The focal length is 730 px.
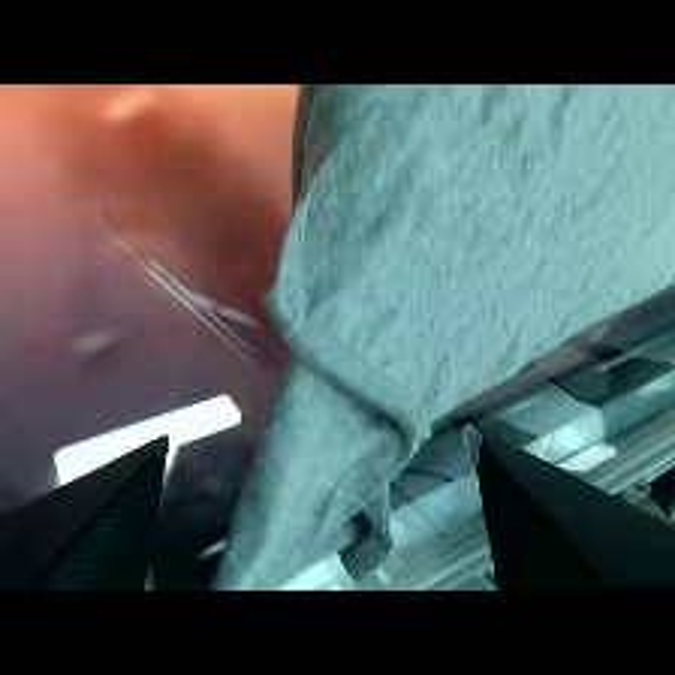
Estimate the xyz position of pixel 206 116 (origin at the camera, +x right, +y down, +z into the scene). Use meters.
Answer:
(-0.038, -0.082, 0.254)

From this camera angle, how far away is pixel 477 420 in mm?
487

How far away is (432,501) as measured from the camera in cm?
47.1

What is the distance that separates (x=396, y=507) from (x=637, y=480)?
0.929 feet

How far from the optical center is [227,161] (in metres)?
0.267

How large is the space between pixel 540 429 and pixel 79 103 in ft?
1.314

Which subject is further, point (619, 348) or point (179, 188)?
point (619, 348)

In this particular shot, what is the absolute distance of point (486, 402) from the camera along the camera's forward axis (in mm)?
482

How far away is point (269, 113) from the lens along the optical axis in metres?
0.265

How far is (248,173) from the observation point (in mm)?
273

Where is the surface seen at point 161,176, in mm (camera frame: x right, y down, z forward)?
(-54, -61, 257)

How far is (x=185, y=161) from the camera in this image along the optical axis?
259mm

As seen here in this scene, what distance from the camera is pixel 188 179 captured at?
26.3cm

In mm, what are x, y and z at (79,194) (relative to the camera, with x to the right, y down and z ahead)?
(-79, -52, 245)

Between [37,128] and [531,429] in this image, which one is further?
[531,429]

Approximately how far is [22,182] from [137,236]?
4.4cm

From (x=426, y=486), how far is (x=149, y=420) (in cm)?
22.0

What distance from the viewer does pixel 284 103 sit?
0.873 ft

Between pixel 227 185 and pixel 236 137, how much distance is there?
0.059ft

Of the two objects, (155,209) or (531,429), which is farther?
(531,429)
